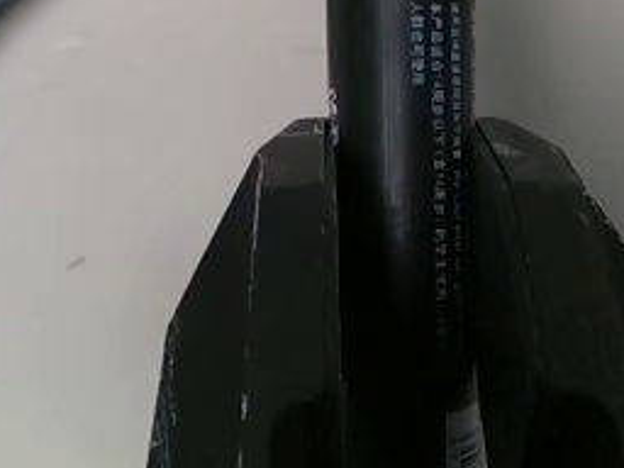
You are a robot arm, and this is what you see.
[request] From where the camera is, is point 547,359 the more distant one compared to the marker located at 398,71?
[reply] No.
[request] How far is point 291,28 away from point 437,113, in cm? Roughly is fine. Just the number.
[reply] 7
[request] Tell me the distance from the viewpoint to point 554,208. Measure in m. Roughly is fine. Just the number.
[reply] 0.10
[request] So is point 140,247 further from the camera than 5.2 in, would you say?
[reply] Yes.
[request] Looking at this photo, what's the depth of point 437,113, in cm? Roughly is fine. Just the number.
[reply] 11
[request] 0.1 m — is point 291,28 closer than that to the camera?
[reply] No.
